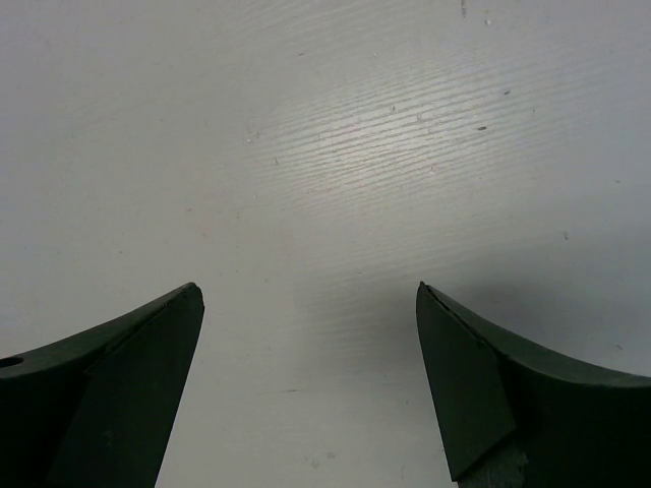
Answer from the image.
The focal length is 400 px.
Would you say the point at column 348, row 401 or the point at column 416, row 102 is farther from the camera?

the point at column 348, row 401

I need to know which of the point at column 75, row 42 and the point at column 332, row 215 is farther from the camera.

the point at column 75, row 42

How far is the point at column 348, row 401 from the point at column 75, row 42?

~13.3 inches

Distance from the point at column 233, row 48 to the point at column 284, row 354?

~8.3 inches

